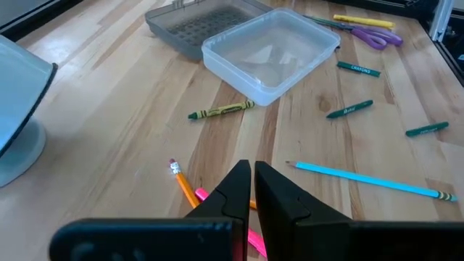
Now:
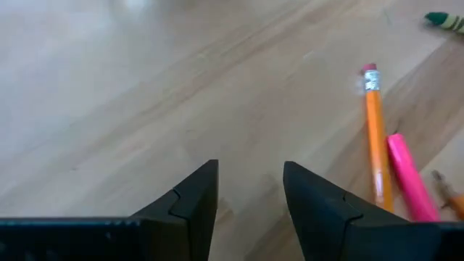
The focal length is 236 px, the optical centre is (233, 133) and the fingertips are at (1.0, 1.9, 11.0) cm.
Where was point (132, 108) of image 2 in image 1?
out of view
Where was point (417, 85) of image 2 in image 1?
[200, 154]
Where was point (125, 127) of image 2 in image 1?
out of view
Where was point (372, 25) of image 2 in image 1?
[163, 136]
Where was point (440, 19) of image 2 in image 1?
[194, 116]
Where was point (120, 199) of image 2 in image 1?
out of view
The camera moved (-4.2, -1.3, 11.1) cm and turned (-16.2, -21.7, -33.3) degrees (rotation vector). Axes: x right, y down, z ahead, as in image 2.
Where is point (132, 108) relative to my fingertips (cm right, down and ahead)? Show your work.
Same point in image 1: out of view, so can't triangulate
Depth ≈ 12.5 cm
Right of the camera = (x - centre x) · depth / focal length = (132 - 233) · 12.5 / 236 = -5.3 cm
Down from the camera = (y - centre y) · depth / focal length = (108 - 133) · 12.5 / 236 = -1.3 cm
Offset = (right, down, depth) - fingertips = (-5.3, -1.3, 12.5) - (1.0, 1.9, 11.0) = (-6.3, -3.2, 1.5) cm
Is that point where the fingertips would close? no
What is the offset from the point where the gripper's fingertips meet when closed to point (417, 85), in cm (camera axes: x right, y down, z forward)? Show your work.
Same point in image 1: (200, 154)
Lens distortion: small
Corrected for the turn = (200, 154) rotated by (16.2, 21.7, 33.3) degrees = (300, 93)
Disparity in x = 300 - 417 = -117 px
Pixels from centre = 300 - 233 = 67 px
Depth = (focal length · move right - pixels from centre · move ahead) / disparity = (236 · (-4.2) - 67 · 11.1) / (-117) = (-991.2 - 743.7) / (-117) = -1734.9 / (-117) = 14.8 cm
Right of the camera ≈ 11.7 cm
Down from the camera ≈ -3.1 cm
Offset = (right, down, depth) - fingertips = (11.7, -3.1, 14.8) - (1.0, 1.9, 11.0) = (10.7, -5.0, 3.8) cm
Is that point where the fingertips would close? no
